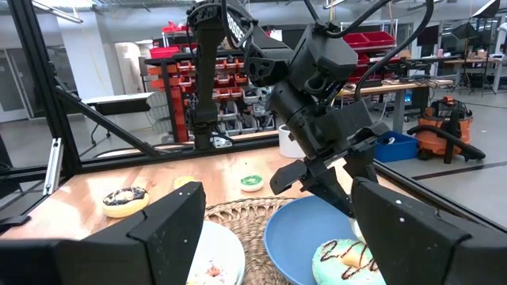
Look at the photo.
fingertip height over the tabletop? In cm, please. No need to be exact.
18 cm
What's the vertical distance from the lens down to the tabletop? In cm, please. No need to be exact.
22 cm
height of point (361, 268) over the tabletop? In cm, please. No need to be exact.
3 cm
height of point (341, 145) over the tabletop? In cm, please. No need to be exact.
13 cm
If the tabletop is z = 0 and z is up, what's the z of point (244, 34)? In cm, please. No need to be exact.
28 cm
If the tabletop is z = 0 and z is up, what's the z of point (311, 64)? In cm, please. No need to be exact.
23 cm
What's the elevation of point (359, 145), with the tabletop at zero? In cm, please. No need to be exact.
12 cm
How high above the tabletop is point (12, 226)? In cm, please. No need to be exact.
0 cm
